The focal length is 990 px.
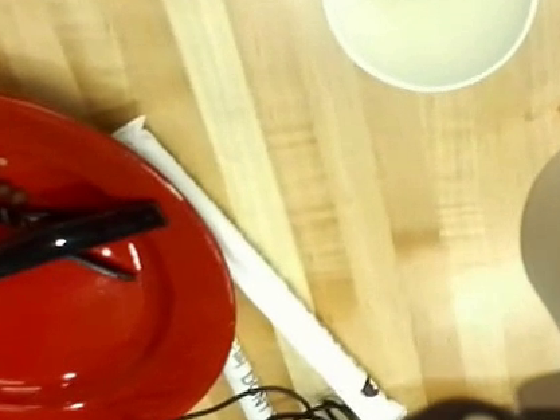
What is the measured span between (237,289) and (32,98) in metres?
0.146

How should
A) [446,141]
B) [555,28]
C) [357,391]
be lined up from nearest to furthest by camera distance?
[555,28]
[446,141]
[357,391]

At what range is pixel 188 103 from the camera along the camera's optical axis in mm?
493

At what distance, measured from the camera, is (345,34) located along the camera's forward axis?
37.0cm

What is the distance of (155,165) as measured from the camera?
50.2cm

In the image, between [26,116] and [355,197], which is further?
[355,197]

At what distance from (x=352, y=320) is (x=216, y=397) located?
100 millimetres

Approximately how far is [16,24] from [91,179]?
7.9 cm

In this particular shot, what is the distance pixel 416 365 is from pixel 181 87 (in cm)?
22.3

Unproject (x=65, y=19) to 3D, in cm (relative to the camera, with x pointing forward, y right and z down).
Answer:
(47.2, -9.4, -8.6)

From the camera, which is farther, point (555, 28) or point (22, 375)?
point (22, 375)

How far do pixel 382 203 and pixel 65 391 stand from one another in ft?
0.749

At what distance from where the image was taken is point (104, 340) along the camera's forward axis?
59.0cm

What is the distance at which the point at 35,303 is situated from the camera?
57.8 cm

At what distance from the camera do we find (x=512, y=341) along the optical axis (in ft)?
1.877

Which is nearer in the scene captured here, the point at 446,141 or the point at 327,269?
the point at 446,141

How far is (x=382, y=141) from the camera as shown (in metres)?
0.497

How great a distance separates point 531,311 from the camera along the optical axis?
21.97 inches

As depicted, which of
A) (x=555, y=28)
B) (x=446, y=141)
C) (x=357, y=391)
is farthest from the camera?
(x=357, y=391)

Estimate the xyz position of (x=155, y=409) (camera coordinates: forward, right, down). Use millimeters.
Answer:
(592, -71, 117)

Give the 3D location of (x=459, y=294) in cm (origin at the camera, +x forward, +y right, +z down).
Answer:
(55.4, 10.3, 4.8)

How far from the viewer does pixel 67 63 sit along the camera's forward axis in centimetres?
48.6

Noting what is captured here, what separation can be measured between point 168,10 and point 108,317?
19.6 cm
